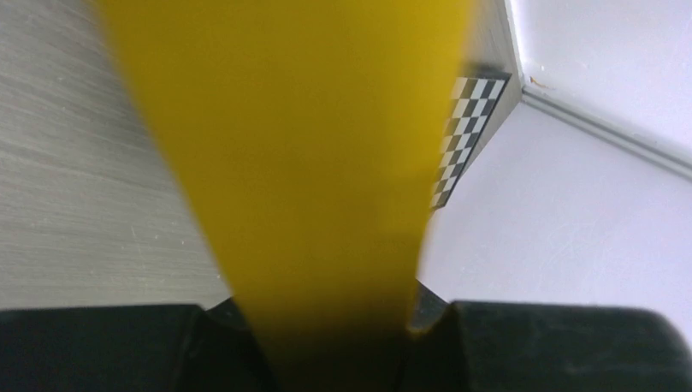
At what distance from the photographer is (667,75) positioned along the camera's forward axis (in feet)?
1.74

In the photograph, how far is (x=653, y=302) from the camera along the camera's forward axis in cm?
67.2

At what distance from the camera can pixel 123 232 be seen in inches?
14.18

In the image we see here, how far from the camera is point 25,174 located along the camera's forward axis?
276 mm

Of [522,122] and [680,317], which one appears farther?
[522,122]

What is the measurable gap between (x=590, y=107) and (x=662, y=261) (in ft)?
1.05

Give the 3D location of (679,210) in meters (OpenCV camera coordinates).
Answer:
(0.627, 0.028, 0.687)

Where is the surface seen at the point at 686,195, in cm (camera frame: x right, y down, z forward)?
(64.0, -0.1, 68.7)

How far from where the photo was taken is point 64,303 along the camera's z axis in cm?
36.4

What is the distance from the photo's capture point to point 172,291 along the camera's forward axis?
17.90 inches

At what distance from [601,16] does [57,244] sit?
27.52 inches

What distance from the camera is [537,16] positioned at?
0.59 m

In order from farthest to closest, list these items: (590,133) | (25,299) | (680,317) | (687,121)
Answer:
(590,133) → (680,317) → (687,121) → (25,299)

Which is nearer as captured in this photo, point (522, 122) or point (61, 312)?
point (61, 312)

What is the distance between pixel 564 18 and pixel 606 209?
40.3 centimetres

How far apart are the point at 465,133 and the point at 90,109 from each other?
1.987 ft

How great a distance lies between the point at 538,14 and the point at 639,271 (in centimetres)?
51.2

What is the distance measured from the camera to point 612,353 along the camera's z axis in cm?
3.1

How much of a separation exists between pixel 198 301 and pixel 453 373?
1.745ft

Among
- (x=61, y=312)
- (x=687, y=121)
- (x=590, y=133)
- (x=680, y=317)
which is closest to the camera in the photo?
(x=61, y=312)

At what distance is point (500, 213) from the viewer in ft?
2.76

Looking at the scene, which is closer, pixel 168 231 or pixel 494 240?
pixel 168 231

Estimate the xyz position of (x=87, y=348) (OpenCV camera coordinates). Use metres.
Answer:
(-0.022, 0.013, 0.031)
